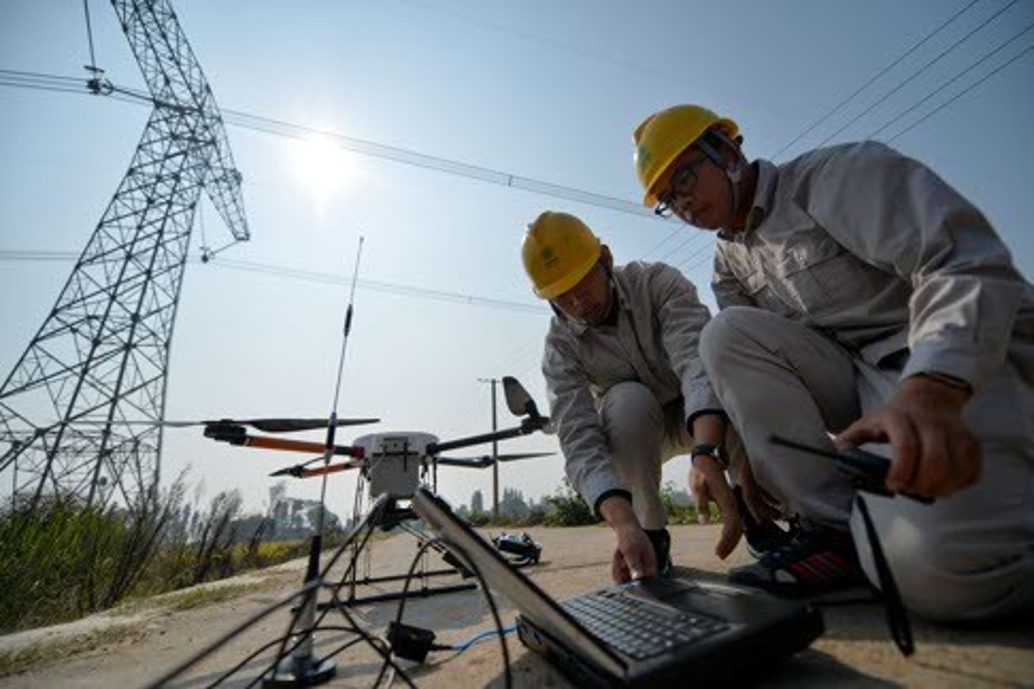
Which is the far one, the man wearing yellow hard hat at (628, 390) or the sneaker at (805, 564)?
=> My answer is the man wearing yellow hard hat.
From this photo, how wide is the man wearing yellow hard hat at (628, 390)? (in cm) No need to be exact.
=> Best guess: 46 cm.
Which has more distance from the camera: the handheld controller or the laptop keyboard?
=> Looks like the laptop keyboard.
I'm curious how wide the sneaker at (805, 564) is. (in cm) No need to be exact.
=> 12 cm, roughly.
